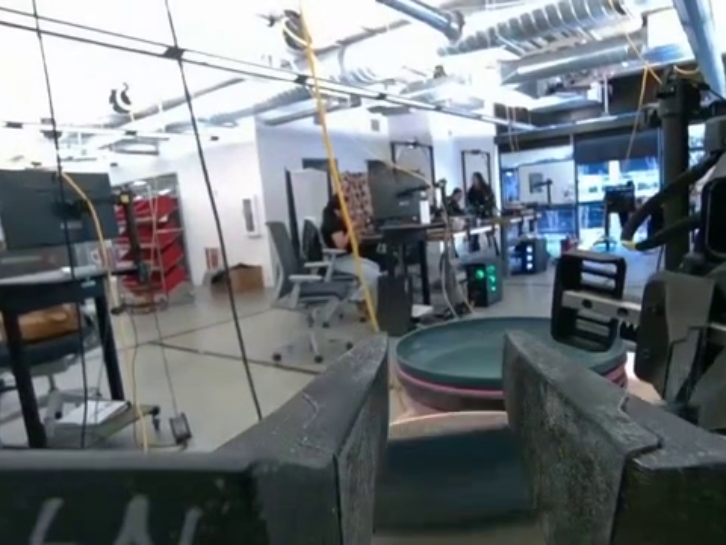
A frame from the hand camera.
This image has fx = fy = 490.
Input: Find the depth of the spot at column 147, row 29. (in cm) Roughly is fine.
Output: 447 cm
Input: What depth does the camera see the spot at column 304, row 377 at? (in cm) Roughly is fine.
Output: 351 cm
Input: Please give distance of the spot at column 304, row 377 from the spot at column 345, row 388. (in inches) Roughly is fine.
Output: 139 in
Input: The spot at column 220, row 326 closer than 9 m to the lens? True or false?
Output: True
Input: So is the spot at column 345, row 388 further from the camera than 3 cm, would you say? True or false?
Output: True
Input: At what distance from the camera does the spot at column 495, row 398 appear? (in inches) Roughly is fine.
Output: 13 in
